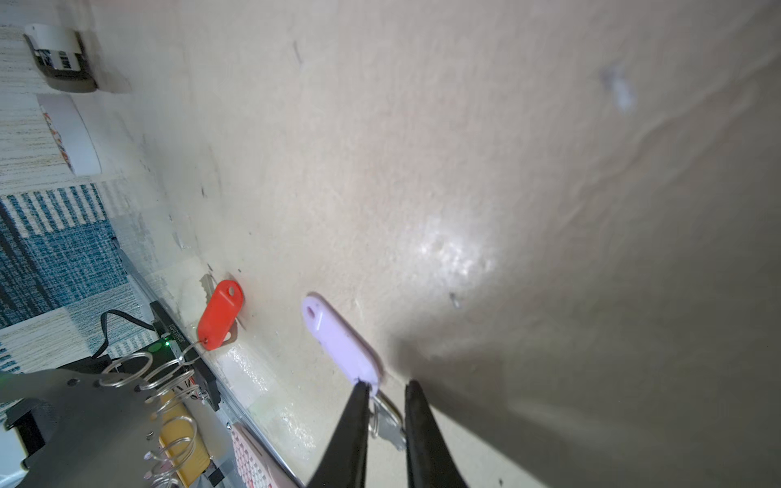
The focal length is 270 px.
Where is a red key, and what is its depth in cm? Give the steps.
Pixel: (226, 302)
Opposite edges: (206, 308), (233, 322)
Size in the image = √((233 - 206)² + (322 - 308)²) = 30 px
Actual size ≈ 2.2 cm
Distance = focal length × actual size / size in the image = 270 × 2.2 / 30 = 19.8 cm
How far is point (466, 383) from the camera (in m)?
0.085
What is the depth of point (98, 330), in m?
0.597
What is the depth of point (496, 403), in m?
0.080
